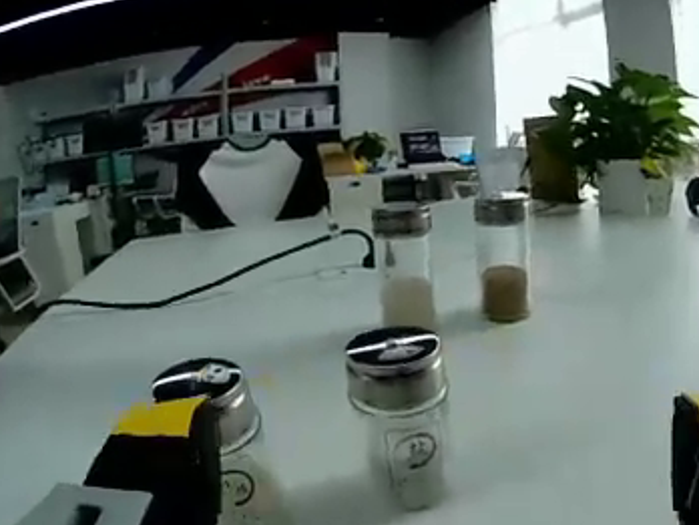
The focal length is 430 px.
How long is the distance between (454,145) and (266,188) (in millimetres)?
2704

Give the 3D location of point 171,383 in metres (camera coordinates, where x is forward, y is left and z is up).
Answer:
(0.166, 0.079, -0.052)

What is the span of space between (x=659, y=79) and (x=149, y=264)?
3.810 ft

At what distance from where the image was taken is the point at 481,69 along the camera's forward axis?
4.128 meters

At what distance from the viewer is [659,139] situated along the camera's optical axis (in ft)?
2.402

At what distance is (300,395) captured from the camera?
0.315 m

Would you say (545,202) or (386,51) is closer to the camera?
(545,202)

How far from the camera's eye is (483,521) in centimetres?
17.1

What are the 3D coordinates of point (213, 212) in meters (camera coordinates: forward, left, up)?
(1.196, 0.404, 0.136)

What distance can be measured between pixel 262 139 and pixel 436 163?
2.288 metres

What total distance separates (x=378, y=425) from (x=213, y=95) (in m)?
5.216

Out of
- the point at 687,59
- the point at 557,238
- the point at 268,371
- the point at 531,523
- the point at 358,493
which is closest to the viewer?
the point at 531,523

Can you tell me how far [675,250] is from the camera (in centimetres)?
51.3

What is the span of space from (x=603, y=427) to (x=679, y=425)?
0.166 m

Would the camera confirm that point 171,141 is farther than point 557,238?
Yes

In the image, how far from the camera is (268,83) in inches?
186.14

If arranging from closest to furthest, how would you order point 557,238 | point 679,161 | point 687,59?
point 557,238 → point 679,161 → point 687,59

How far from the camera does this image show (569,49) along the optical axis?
9.055 ft

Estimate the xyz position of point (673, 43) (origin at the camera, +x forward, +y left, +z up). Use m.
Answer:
(1.736, -1.914, 1.327)

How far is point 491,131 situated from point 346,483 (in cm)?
449.9

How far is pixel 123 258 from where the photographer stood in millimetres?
870

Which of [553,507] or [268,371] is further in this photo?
[268,371]

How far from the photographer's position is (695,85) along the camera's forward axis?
1.714m
